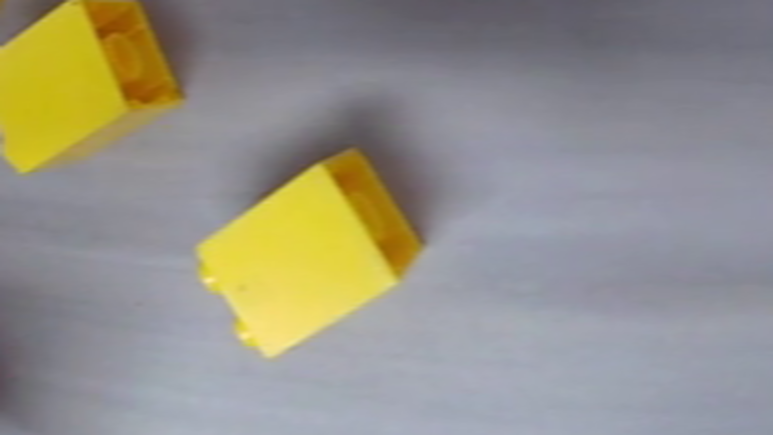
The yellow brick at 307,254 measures 3.2cm across.
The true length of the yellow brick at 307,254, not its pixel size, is 4.7cm.
